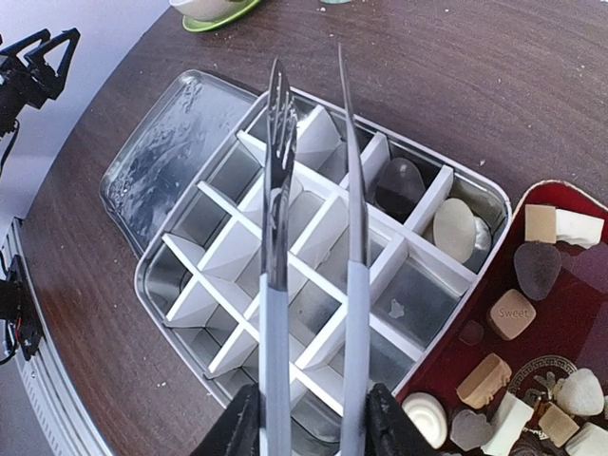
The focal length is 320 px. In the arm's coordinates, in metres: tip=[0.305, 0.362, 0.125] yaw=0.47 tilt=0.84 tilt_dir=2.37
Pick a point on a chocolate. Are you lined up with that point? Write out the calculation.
Chocolate: at (537, 258)
Where the gripper would land, going straight down: (313, 397)
Offset right in the picture ≈ 0.107 m
Offset up in the picture ≈ 0.054 m
Picture right, in the arm's axes = (cos(yaw), sin(yaw)) = (cos(0.47), sin(0.47)) = (0.892, 0.453)
Picture up, in the arm's axes = (-sin(yaw), cos(yaw)) = (-0.453, 0.892)
Move = offset right * picture right + offset up * picture up = 0.107 * (0.892, 0.453) + 0.054 * (-0.453, 0.892) = (0.071, 0.097) m
New position = tip + move = (0.305, 0.362) + (0.071, 0.097) = (0.376, 0.459) m
Length of the move = sqrt(0.071^2 + 0.097^2) = 0.120 m
Lined up (within 0.02 m)? 0.120 >= 0.02, so no
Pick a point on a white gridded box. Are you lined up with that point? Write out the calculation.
White gridded box: at (197, 275)
Where the gripper would land, going straight down: (313, 397)
Offset right in the picture ≈ -0.097 m
Offset up in the picture ≈ 0.059 m
Picture right, in the arm's axes = (cos(yaw), sin(yaw)) = (cos(0.47), sin(0.47)) = (0.892, 0.453)
Picture up, in the arm's axes = (-sin(yaw), cos(yaw)) = (-0.453, 0.892)
Move = offset right * picture right + offset up * picture up = -0.097 * (0.892, 0.453) + 0.059 * (-0.453, 0.892) = (-0.113, 0.009) m
New position = tip + move = (0.305, 0.362) + (-0.113, 0.009) = (0.192, 0.371) m
Length of the move = sqrt((-0.113)^2 + 0.009^2) = 0.113 m
Lined up (within 0.02 m)? 0.113 >= 0.02, so no
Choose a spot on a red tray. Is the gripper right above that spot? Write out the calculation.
Red tray: at (568, 330)
Where the gripper would land, going straight down: (313, 397)
Offset right in the picture ≈ 0.130 m
Offset up in the picture ≈ 0.009 m
Picture right, in the arm's axes = (cos(yaw), sin(yaw)) = (cos(0.47), sin(0.47)) = (0.892, 0.453)
Picture up, in the arm's axes = (-sin(yaw), cos(yaw)) = (-0.453, 0.892)
Move = offset right * picture right + offset up * picture up = 0.130 * (0.892, 0.453) + 0.009 * (-0.453, 0.892) = (0.112, 0.067) m
New position = tip + move = (0.305, 0.362) + (0.112, 0.067) = (0.417, 0.429) m
Length of the move = sqrt(0.112^2 + 0.067^2) = 0.131 m
Lined up (within 0.02 m)? 0.131 >= 0.02, so no
